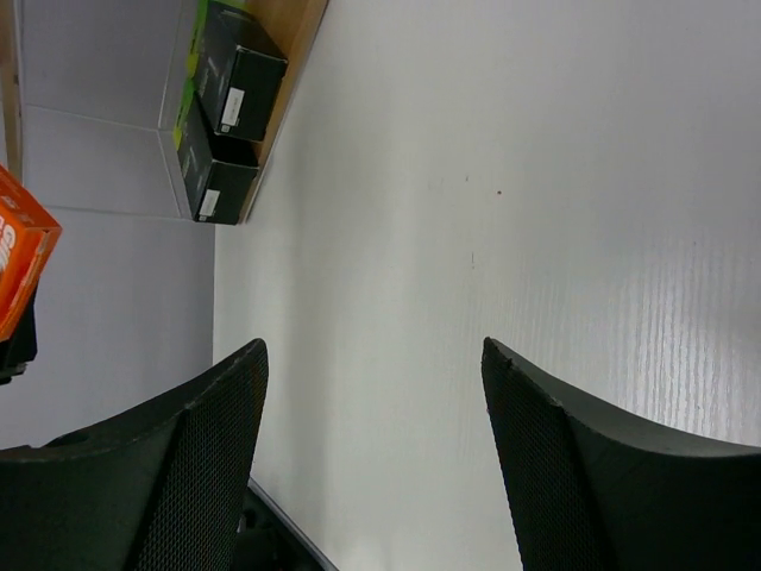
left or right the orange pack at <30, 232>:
Left
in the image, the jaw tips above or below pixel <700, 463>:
Above
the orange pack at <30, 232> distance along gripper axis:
138mm
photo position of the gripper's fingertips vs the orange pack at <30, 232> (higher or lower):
Lower
